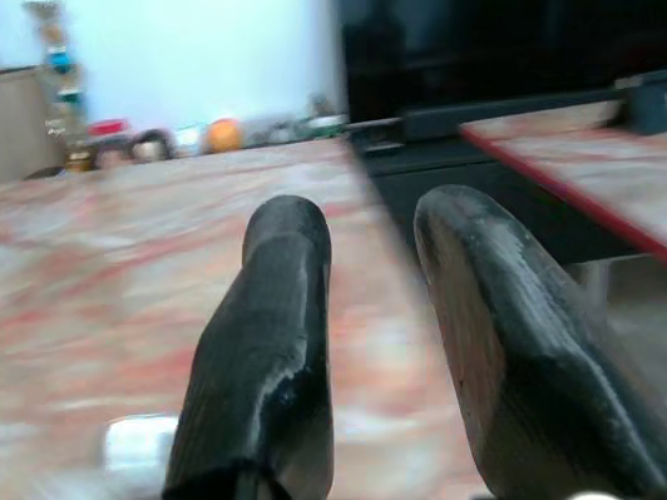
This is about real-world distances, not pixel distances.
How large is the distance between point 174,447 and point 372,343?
0.254 meters

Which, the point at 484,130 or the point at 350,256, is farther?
the point at 484,130

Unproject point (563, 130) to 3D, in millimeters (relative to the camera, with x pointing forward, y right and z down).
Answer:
(757, 346, -179)

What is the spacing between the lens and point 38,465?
249mm

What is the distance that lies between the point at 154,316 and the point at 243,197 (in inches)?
10.70

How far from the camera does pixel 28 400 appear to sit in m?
0.300

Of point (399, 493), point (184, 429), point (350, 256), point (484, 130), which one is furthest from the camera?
point (484, 130)

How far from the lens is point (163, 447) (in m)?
0.239

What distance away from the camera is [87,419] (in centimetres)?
27.9

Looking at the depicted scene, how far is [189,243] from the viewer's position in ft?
1.634

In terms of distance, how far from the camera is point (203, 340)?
0.071 m

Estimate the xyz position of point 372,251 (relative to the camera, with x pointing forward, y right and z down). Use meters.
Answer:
(0.441, 0.034, 0.001)

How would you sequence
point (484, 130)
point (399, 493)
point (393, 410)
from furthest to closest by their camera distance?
point (484, 130) > point (393, 410) > point (399, 493)

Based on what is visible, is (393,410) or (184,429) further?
(393,410)

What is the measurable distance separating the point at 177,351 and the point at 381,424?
0.492 ft

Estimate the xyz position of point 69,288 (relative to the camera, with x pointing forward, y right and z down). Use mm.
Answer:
(435, -231, 34)

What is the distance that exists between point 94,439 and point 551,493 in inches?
9.98

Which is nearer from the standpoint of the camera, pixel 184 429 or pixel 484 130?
pixel 184 429

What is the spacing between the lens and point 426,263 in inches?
3.99

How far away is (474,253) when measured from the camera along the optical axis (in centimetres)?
7.3

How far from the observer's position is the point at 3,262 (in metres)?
0.511
